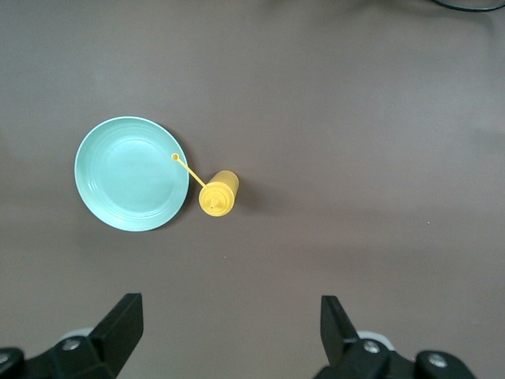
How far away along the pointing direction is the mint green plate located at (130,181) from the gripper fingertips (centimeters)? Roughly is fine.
39 cm

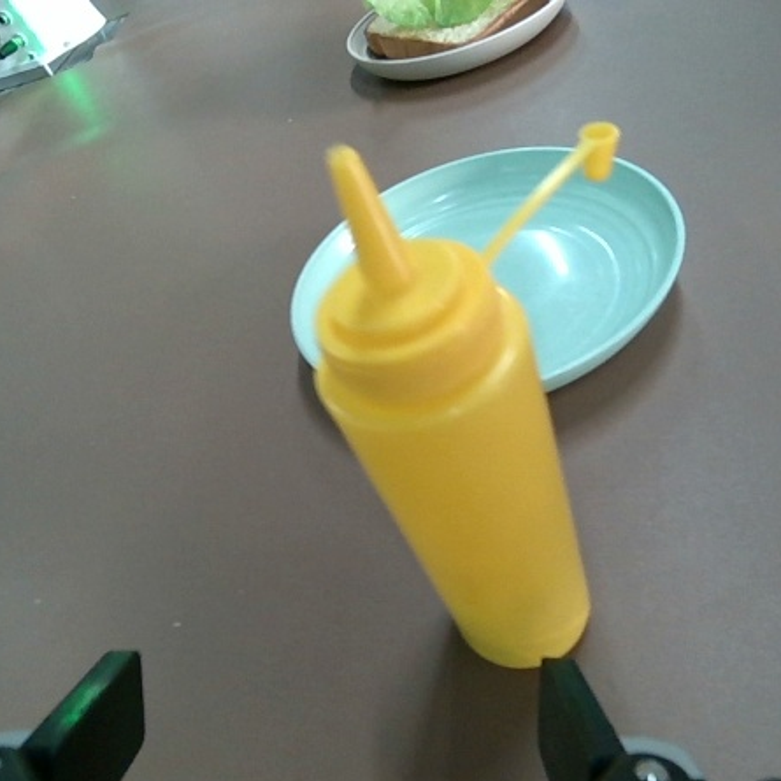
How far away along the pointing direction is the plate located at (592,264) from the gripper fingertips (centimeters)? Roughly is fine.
19 cm

